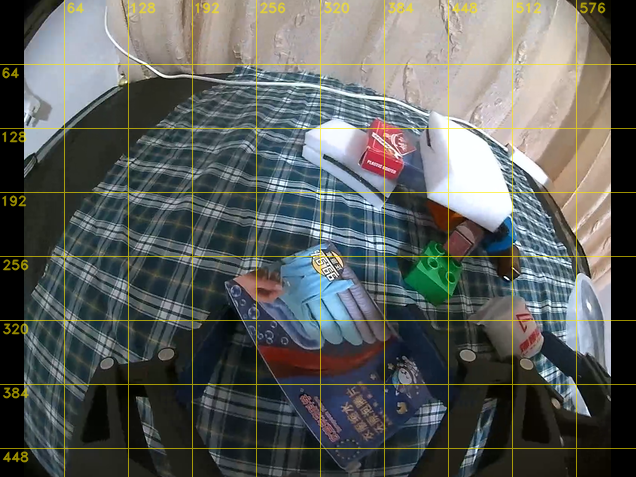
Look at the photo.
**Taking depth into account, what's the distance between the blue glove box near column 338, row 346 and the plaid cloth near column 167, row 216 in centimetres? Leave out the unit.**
14

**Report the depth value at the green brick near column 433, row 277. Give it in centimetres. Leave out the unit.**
13

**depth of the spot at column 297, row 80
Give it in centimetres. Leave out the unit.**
35

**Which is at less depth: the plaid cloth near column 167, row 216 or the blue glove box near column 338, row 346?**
blue glove box

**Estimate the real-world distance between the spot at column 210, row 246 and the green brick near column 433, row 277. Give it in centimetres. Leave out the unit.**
14

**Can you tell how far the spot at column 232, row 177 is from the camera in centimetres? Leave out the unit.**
18

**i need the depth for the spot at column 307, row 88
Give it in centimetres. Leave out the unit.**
34

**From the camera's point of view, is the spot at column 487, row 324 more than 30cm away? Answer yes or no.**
no

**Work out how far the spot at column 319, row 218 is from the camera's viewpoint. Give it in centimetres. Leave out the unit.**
17

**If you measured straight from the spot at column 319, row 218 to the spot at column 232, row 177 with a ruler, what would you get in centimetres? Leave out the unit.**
8

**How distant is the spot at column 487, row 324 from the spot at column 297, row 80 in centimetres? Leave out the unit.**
44

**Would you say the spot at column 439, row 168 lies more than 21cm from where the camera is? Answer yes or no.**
no

